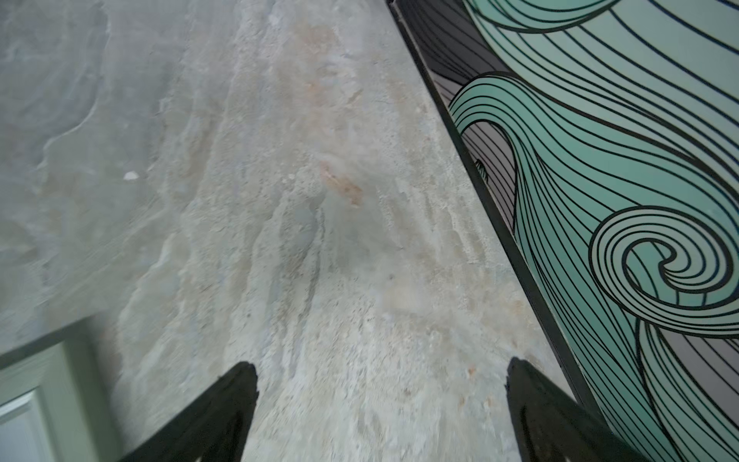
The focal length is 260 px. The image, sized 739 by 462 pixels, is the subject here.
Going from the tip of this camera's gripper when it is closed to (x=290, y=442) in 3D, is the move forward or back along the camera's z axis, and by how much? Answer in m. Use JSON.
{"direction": "forward", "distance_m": 0.093}

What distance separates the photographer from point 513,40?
27.3 cm

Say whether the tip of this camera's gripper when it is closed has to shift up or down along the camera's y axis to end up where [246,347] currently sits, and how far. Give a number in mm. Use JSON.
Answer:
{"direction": "down", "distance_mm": 34}

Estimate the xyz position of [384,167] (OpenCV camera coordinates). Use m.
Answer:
(0.013, -0.064, 0.290)

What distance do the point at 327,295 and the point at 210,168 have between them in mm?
148

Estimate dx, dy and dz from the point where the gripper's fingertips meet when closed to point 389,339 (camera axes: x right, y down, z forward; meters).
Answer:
(0.014, 0.042, 0.139)

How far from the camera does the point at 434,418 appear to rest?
226 millimetres

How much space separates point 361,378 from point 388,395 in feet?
0.088

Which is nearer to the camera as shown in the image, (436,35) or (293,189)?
(293,189)

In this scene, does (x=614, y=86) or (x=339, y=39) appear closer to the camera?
(x=614, y=86)

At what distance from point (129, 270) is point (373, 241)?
193mm

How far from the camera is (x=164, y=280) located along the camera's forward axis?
19.5 centimetres

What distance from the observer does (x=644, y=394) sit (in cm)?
26.4

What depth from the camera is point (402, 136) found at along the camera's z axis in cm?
31.3

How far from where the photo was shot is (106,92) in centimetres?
22.4

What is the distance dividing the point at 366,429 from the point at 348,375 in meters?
0.039

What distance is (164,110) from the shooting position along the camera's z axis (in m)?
0.234

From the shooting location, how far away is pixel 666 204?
0.211m

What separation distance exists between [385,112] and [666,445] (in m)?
0.444

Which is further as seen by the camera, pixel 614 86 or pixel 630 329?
pixel 630 329

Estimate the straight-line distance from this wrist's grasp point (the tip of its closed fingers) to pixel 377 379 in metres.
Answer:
0.143

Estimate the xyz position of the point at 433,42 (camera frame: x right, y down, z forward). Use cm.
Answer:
(8.3, -24.1, 35.9)

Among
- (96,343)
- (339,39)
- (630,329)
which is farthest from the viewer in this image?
(339,39)

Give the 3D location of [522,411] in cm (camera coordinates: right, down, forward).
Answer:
(4.9, 5.6, 8.5)

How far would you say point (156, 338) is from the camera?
18.3 centimetres

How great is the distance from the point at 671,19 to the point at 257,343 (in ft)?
1.216

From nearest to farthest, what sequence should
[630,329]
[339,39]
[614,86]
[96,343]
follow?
[96,343] < [614,86] < [630,329] < [339,39]
